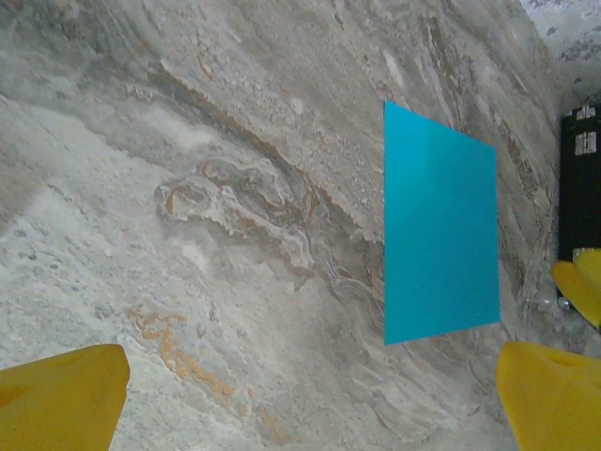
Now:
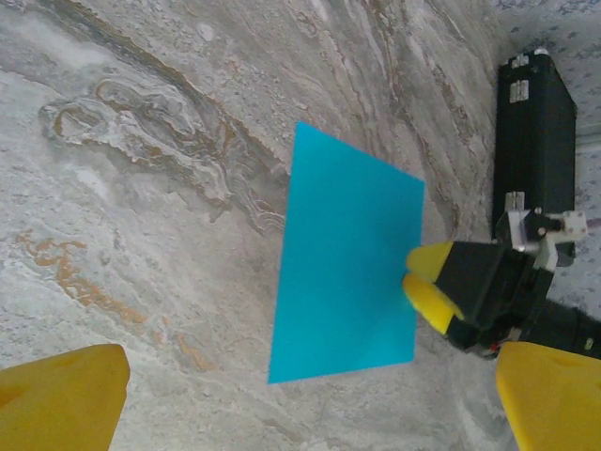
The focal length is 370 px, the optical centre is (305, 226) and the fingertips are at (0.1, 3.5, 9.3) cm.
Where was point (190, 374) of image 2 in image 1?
[269, 447]
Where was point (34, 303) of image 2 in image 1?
[139, 377]
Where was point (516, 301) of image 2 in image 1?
out of view
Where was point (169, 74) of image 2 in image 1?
[264, 148]
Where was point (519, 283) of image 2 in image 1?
out of view
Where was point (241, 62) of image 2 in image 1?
[327, 132]
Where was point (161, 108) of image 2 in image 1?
[256, 181]
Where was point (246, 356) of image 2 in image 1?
[322, 428]
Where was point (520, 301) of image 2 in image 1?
out of view
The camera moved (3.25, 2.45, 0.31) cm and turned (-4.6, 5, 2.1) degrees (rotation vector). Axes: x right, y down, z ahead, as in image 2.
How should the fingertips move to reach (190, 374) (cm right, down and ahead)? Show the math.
Same point in image 1: (269, 447)
Lens distortion: small
Without the rotation = (269, 447) rotated by (4.6, -5, -2.1) degrees = (246, 412)
Parallax in x = 246 - 190 = 56 px
Pixels from centre = 246 - 305 = -59 px
Depth = (focal length * move right - pixels from centre * move ahead) / parallax = (370 * 3.25 - (-59) * 0.31) / 56 = (1202.5 - (-18.29)) / 56 = 1220.79 / 56 = 21.8 cm
Right of the camera = (x - centre x) * depth / focal length = (190 - 305) * 21.8 / 370 = -6.8 cm
Down from the camera = (y - centre y) * depth / focal length = (374 - 226) * 21.8 / 370 = 8.7 cm
From the fingertips = (right, down, depth) - fingertips = (-6.8, 8.7, 21.8) - (0.1, 3.5, 9.3) = (-6.9, 5.2, 12.5) cm
If I closed now, would that point be between the fingertips? no
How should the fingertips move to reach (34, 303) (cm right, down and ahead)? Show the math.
Same point in image 1: (139, 377)
Lens distortion: small
Without the rotation = (139, 377) rotated by (4.6, -5, -2.1) degrees = (110, 356)
Parallax in x = 110 - 34 = 76 px
Pixels from centre = 110 - 305 = -195 px
Depth = (focal length * move right - pixels from centre * move ahead) / parallax = (370 * 3.25 - (-195) * 0.31) / 76 = (1202.5 - (-60.45)) / 76 = 1262.95 / 76 = 16.6 cm
Right of the camera = (x - centre x) * depth / focal length = (34 - 305) * 16.6 / 370 = -12.2 cm
Down from the camera = (y - centre y) * depth / focal length = (303 - 226) * 16.6 / 370 = 3.5 cm
From the fingertips = (right, down, depth) - fingertips = (-12.2, 3.5, 16.6) - (0.1, 3.5, 9.3) = (-12.3, 0.0, 7.3) cm
If I closed now, would that point be between the fingertips? no
